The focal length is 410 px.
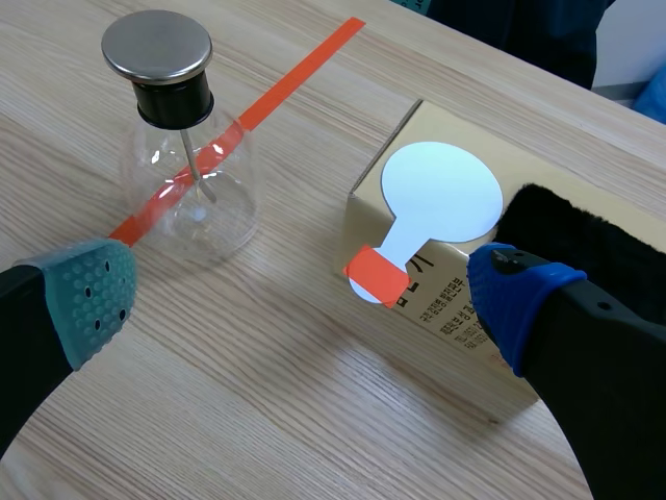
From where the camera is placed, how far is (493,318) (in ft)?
0.339

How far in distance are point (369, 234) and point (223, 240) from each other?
0.116 meters

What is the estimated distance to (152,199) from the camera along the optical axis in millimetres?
254

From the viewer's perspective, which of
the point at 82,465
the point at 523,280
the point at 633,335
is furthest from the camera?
the point at 82,465

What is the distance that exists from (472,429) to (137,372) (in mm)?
227

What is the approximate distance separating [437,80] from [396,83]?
0.046 metres

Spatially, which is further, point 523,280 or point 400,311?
point 400,311

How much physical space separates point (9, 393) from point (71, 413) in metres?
0.226

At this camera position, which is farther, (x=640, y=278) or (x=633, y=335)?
(x=640, y=278)

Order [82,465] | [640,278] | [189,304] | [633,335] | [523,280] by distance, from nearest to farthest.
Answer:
1. [633,335]
2. [523,280]
3. [640,278]
4. [82,465]
5. [189,304]

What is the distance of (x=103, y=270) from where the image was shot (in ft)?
0.307

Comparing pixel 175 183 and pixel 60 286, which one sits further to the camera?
pixel 175 183

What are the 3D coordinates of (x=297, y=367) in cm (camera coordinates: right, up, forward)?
(-2.9, -8.2, 28.0)

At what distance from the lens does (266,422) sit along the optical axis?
0.262 m

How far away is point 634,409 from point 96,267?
0.352 ft

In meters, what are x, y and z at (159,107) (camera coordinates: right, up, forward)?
(-0.090, 0.070, 0.203)

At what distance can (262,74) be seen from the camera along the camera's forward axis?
1.387 feet

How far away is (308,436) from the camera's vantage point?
0.852 ft

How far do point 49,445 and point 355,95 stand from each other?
0.378 metres

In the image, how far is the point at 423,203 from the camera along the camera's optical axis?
226 mm

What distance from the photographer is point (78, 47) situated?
0.425 m

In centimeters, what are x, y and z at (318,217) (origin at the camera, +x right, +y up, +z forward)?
(-1.7, 2.5, 34.1)

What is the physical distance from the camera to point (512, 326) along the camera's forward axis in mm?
95
